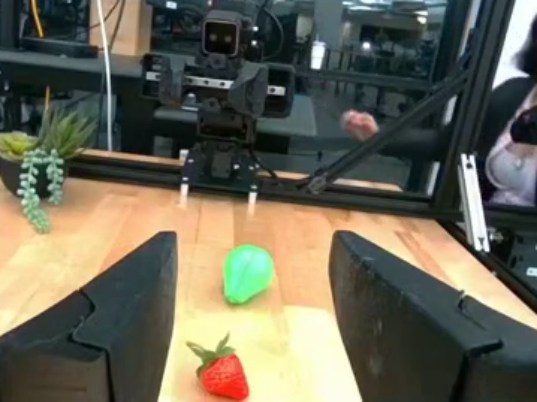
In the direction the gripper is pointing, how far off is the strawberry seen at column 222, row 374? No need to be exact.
~7in
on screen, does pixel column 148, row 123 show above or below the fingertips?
above
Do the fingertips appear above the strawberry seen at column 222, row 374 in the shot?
yes
